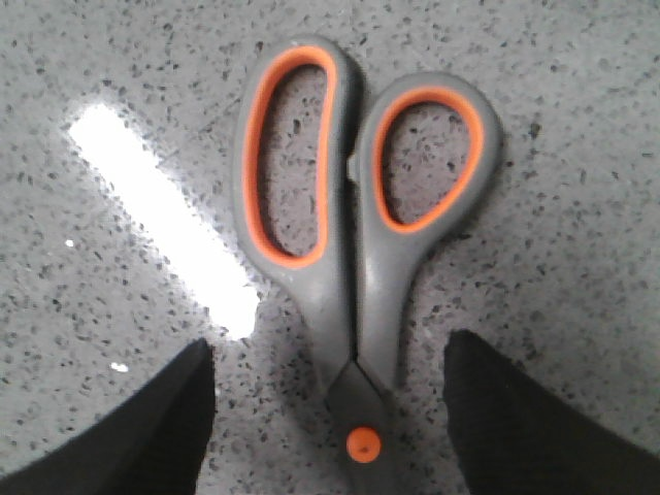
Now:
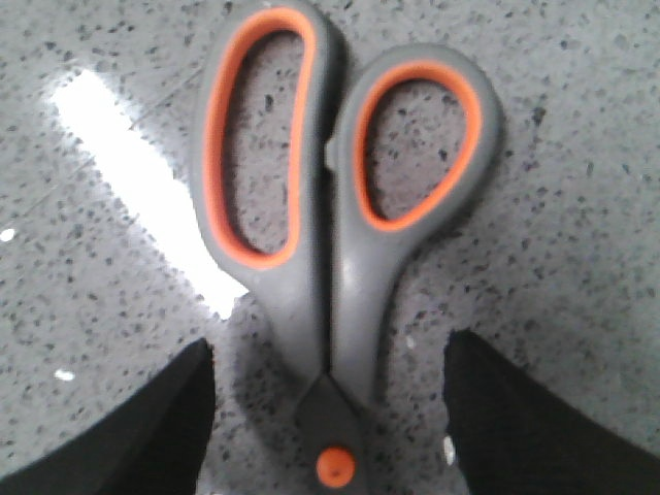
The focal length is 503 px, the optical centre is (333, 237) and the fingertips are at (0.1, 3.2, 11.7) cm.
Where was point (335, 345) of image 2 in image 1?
[361, 335]
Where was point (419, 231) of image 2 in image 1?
[432, 233]
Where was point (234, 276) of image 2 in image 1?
[270, 276]
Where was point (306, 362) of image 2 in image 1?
[336, 351]
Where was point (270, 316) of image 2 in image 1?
[302, 310]
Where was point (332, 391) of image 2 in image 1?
[359, 377]
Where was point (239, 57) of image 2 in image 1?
[271, 87]
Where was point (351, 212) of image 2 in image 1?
[371, 217]
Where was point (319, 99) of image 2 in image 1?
[341, 121]
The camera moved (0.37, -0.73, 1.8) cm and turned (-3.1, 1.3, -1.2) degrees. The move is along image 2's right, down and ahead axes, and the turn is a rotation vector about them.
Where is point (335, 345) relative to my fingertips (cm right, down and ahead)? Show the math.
Same point in image 1: (361, 335)
Lens distortion: small
With the camera's turn undone = (361, 335) rotated by (3.1, -1.3, 1.2) degrees = (348, 307)
Parallax in y = 307 - 345 = -38 px
Pixels from centre = 307 - 237 = 70 px
Depth = (focal length * move down - pixels from centre * move ahead) / parallax = (503 * (-0.73) - 70 * 1.8) / (-38) = (-367.19 - 126) / (-38) = -493.19 / (-38) = 13.0 cm
Right of the camera = (x - centre x) * depth / focal length = (335 - 333) * 13.0 / 503 = 0.1 cm
Down from the camera = (y - centre y) * depth / focal length = (345 - 237) * 13.0 / 503 = 2.8 cm
Offset = (right, down, depth) - fingertips = (0.1, 2.8, 13.0) - (0.1, 3.2, 11.7) = (0.0, -0.4, 1.3) cm
Between the fingers? maybe
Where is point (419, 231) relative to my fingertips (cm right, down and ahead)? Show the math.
Same point in image 1: (432, 233)
Lens distortion: small
With the camera's turn undone = (432, 233) rotated by (3.1, -1.3, 1.2) degrees = (421, 208)
Parallax in y = 208 - 231 = -23 px
Pixels from centre = 208 - 237 = -29 px
Depth = (focal length * move down - pixels from centre * move ahead) / parallax = (503 * (-0.73) - (-29) * 1.8) / (-23) = (-367.19 - (-52.2)) / (-23) = -314.99 / (-23) = 13.7 cm
Right of the camera = (x - centre x) * depth / focal length = (419 - 333) * 13.7 / 503 = 2.3 cm
Down from the camera = (y - centre y) * depth / focal length = (231 - 237) * 13.7 / 503 = -0.2 cm
Offset = (right, down, depth) - fingertips = (2.3, -0.2, 13.7) - (0.1, 3.2, 11.7) = (2.2, -3.4, 2.0) cm
Between the fingers? no
